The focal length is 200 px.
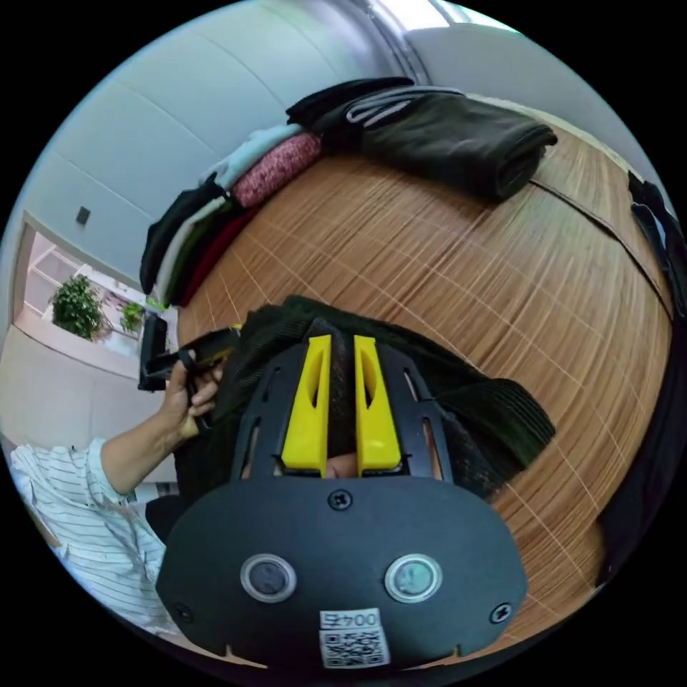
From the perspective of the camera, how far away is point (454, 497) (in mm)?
44

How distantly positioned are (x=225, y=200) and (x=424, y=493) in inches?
31.58

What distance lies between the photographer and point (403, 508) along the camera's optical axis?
4.3cm

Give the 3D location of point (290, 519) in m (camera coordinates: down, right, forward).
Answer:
(0.045, -0.014, 0.041)

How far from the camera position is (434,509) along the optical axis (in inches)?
1.64

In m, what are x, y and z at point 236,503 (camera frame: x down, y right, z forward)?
(0.044, -0.032, 0.043)

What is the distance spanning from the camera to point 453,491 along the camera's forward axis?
1.79 inches

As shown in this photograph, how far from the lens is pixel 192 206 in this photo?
0.41m

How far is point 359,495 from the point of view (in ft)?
0.15

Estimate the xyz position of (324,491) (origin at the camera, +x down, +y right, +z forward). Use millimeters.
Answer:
(39, -6, 48)

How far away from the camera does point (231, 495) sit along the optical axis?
0.04 meters

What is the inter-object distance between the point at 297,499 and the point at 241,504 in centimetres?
1.7

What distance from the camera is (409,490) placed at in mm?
47

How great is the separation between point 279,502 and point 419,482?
0.04m

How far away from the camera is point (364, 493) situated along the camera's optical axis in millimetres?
47
